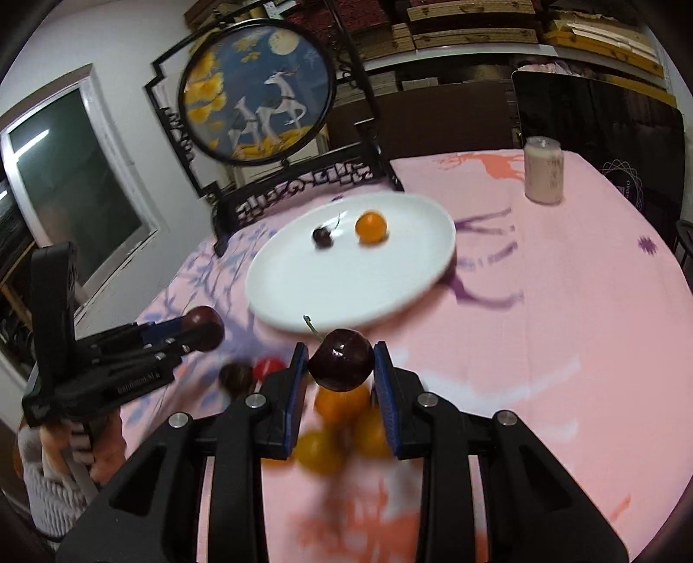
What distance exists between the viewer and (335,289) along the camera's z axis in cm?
29.7

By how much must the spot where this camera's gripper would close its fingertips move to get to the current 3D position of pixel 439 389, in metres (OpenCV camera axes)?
(0.071, 0.043, 0.051)

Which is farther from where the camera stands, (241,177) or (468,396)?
(241,177)

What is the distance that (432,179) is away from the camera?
443mm

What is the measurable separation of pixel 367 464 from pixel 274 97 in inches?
21.31

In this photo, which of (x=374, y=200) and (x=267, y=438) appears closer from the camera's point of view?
(x=267, y=438)

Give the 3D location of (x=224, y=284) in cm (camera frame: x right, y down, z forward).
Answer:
(-19.3, 0.3, 40.4)

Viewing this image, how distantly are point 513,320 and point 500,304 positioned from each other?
0.02 metres

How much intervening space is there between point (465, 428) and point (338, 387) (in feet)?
0.21

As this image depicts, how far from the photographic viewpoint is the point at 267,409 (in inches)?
2.90

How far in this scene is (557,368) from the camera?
146 millimetres

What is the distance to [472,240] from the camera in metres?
0.29

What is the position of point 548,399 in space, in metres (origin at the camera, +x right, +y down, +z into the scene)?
(0.147, 0.083, 0.134)

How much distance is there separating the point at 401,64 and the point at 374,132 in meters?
0.79

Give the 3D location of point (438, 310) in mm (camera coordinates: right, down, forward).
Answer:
(88, 26, 236)

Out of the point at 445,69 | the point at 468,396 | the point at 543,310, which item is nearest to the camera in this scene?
the point at 468,396

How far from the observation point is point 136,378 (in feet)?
0.36

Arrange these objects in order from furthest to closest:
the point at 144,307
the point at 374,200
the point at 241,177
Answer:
the point at 241,177 > the point at 144,307 > the point at 374,200

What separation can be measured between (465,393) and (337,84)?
50.3 centimetres

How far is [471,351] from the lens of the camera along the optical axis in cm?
19.3

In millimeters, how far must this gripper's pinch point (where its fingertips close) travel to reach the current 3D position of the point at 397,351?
103

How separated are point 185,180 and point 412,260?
1404 millimetres

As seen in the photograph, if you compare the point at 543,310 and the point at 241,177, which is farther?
the point at 241,177

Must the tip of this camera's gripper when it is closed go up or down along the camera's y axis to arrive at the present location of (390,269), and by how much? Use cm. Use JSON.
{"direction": "up", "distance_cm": 5.1}

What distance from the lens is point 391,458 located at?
0.15 metres

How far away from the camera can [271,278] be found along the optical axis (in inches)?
13.43

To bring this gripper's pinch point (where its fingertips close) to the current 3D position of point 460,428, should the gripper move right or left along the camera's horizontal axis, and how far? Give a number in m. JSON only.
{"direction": "right", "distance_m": 0.032}
